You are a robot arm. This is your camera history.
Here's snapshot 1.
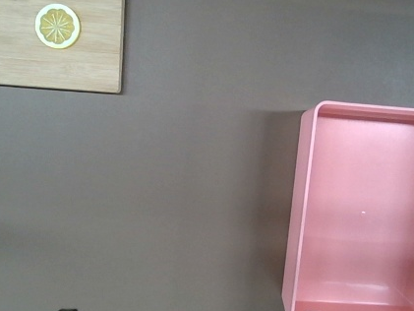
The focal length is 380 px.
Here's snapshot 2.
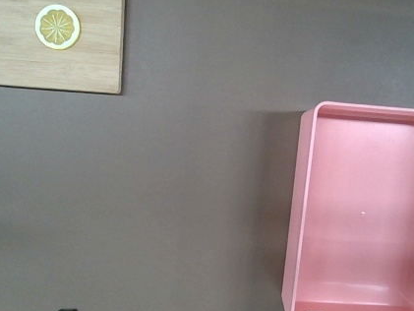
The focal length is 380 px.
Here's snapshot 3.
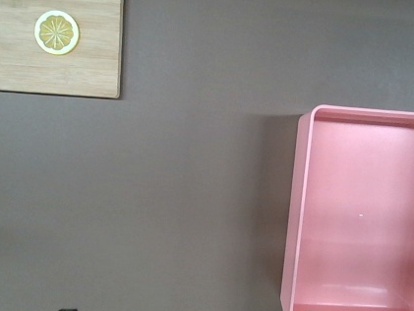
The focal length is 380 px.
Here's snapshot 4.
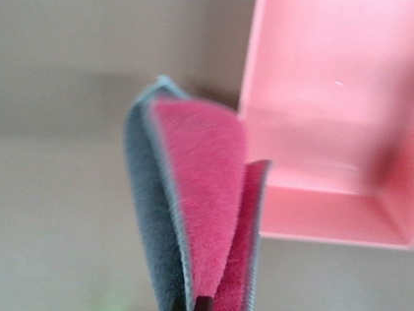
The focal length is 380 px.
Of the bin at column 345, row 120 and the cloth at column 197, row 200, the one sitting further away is the bin.
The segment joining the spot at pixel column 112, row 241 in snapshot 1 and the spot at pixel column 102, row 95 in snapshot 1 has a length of 9 inches.
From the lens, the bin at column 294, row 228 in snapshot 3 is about 20 inches away.
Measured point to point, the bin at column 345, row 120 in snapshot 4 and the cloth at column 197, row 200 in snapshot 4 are 14 inches apart.
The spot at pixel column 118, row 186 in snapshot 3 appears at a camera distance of 23 inches.
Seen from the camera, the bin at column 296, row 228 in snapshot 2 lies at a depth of 21 inches.
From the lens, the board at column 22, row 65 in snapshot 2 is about 22 inches away.
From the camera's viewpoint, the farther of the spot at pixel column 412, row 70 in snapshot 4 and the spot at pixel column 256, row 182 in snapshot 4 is the spot at pixel column 412, row 70 in snapshot 4.
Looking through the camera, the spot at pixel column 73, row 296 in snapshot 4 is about 25 inches away.
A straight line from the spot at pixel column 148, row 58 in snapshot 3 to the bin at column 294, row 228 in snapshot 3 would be 13 inches long.
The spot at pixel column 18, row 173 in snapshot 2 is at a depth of 23 inches.
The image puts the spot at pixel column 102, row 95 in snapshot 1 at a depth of 22 inches.
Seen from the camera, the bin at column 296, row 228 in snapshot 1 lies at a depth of 21 inches.
